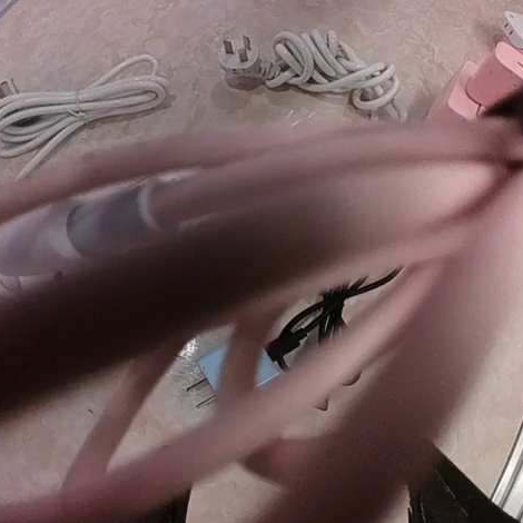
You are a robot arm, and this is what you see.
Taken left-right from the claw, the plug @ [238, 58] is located 4.3 centimetres left.
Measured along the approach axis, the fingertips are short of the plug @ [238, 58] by 27.7 centimetres.
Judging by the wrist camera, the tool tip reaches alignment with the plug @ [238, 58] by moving up.
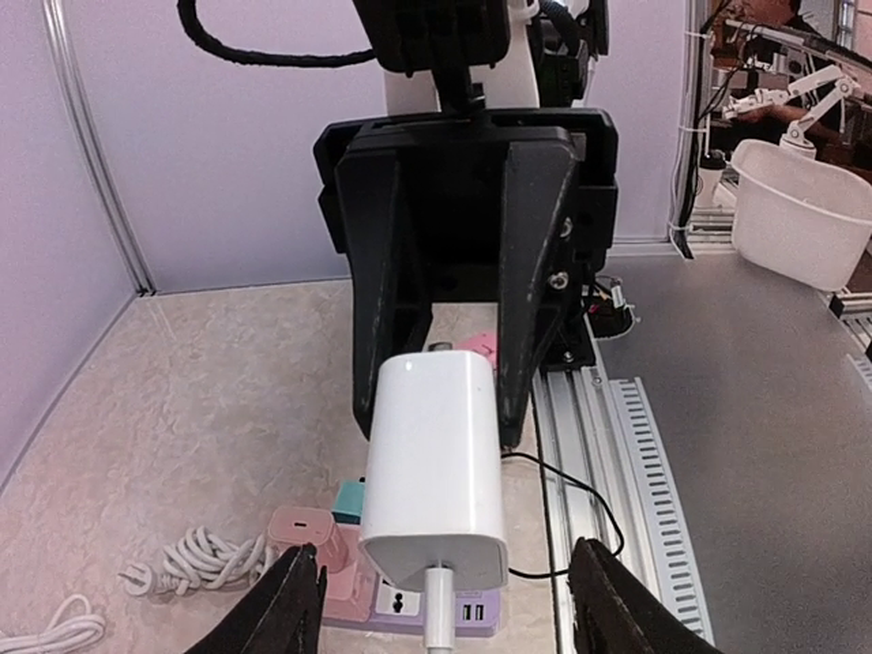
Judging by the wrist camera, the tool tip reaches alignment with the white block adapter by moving up.
